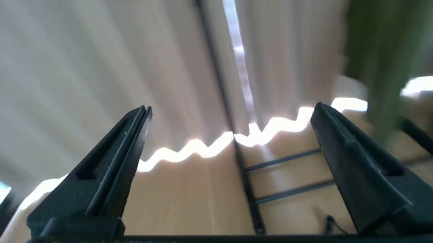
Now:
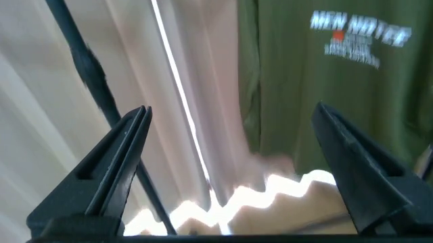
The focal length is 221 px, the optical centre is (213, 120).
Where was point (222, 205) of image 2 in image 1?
[261, 130]
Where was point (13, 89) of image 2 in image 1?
[102, 19]
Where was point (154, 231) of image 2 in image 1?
[202, 154]
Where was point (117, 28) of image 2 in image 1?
out of view
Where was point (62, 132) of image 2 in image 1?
[136, 59]
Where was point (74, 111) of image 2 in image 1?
[147, 38]
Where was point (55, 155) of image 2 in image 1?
[130, 81]
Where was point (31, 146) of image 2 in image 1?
[112, 73]
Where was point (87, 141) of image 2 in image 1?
[155, 67]
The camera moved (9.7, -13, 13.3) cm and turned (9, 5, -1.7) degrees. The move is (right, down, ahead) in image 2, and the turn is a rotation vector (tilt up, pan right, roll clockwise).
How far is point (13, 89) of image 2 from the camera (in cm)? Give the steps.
Same point in image 1: (102, 19)
Lens distortion: small
With the camera's turn undone = (102, 19) rotated by (-9, -5, 1.7) degrees = (87, 51)
Parallax in x = 87 - 13 = 74 px
Pixels from centre = 87 - 213 = -126 px
Depth = (focal length * move right - pixels from centre * move ahead) / parallax = (221 * 9.7 - (-126) * 13.3) / 74 = (2143.7 - (-1675.8)) / 74 = 3819.5 / 74 = 51.6 cm
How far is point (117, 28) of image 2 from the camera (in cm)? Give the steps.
Same point in image 1: out of view, so can't triangulate
Estimated depth: about 49.7 cm
